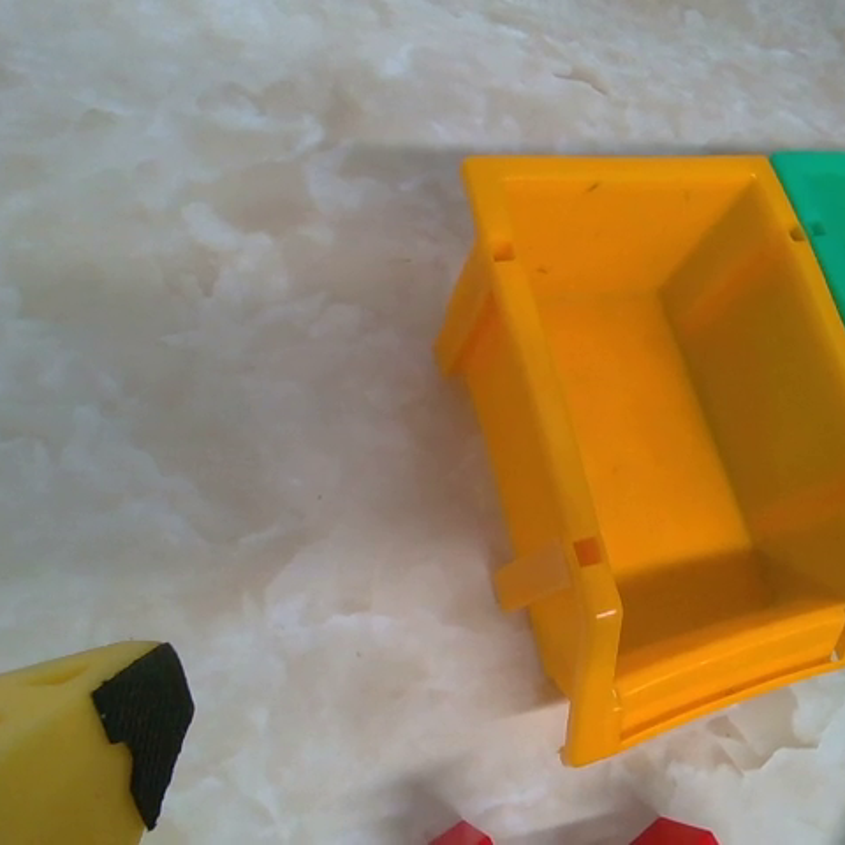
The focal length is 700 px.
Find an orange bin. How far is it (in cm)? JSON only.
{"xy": [719, 514], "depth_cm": 28.0}
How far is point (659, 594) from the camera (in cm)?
26.1
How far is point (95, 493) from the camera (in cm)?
21.8
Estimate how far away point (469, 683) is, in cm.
23.0
